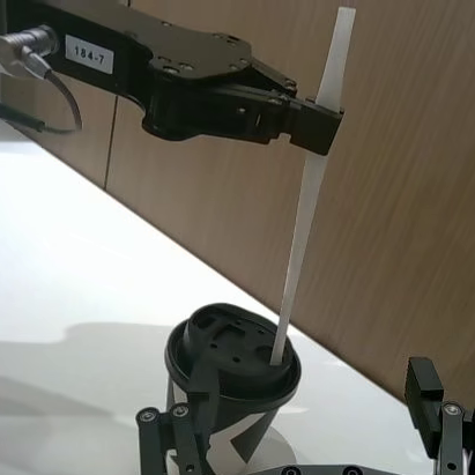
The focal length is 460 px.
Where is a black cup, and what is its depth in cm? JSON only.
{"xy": [219, 349], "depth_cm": 28.1}
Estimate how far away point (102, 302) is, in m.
0.461
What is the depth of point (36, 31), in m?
0.160
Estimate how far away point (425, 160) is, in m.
0.402
